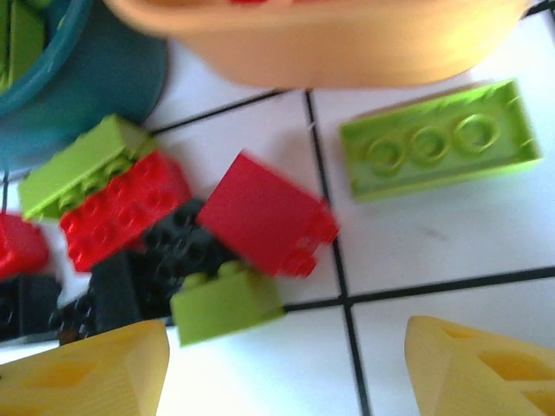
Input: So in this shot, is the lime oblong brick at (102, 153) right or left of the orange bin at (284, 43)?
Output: Left
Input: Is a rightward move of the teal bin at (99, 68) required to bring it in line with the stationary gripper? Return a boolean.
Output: True
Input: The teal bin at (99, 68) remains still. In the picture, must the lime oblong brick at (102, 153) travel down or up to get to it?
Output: Up
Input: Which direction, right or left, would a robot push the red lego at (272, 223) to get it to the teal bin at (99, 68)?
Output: Left
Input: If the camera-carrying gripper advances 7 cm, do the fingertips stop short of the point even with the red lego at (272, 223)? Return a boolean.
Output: False
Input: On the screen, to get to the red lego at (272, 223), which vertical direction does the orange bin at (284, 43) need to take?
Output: Down
